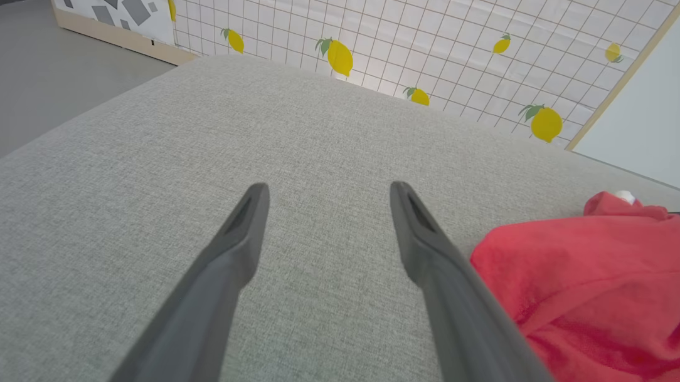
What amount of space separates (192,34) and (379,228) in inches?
40.23

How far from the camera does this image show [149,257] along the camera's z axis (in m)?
0.17

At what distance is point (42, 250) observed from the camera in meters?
0.16

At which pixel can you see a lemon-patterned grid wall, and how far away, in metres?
[418,19], 0.743 metres

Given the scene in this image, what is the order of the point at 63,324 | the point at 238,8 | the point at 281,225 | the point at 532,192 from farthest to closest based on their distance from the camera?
the point at 238,8 → the point at 532,192 → the point at 281,225 → the point at 63,324

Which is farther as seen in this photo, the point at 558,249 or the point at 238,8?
the point at 238,8

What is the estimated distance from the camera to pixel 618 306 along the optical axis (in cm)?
14.3

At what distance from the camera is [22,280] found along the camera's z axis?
14.7 cm

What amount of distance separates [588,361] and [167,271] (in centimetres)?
21.1

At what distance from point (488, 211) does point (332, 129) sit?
0.497 ft

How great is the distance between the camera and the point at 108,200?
7.53 inches

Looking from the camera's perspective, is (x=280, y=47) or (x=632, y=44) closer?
(x=632, y=44)

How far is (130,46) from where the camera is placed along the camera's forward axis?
101.3 cm

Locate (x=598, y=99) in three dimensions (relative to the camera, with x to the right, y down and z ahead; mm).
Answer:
(634, -224, 761)

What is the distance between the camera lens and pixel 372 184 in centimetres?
24.5

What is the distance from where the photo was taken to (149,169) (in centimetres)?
21.6

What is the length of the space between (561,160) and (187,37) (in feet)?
3.46

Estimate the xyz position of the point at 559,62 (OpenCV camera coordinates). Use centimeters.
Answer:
(52.0, -30.7, 73.0)
